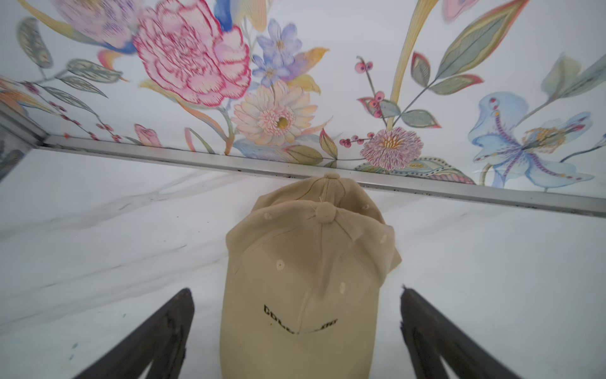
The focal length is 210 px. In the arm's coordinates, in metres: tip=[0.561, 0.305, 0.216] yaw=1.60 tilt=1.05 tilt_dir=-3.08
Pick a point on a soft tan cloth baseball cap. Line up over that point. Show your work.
Soft tan cloth baseball cap: pixel (314, 255)
Where the gripper would land: (303, 317)
Error right in the image: about 0.011 m
Error up in the image: about 0.044 m
Image right, in the arm's axes = (cos(yaw), sin(yaw)) = (cos(1.60), sin(1.60)) = (-0.029, 1.000)
Image up, in the arm's axes = (-sin(yaw), cos(yaw)) = (-1.000, -0.029)
Move = error right * image right + error up * image up = 0.011 * (-0.029, 1.000) + 0.044 * (-1.000, -0.029) = (-0.044, 0.010) m
New position = tip + move = (0.561, 0.305) + (-0.044, 0.010) = (0.517, 0.315) m
Length of the move = sqrt((-0.044)^2 + 0.010^2) = 0.045 m
Lined up already (within 0.02 m)? 0.045 >= 0.02, so no
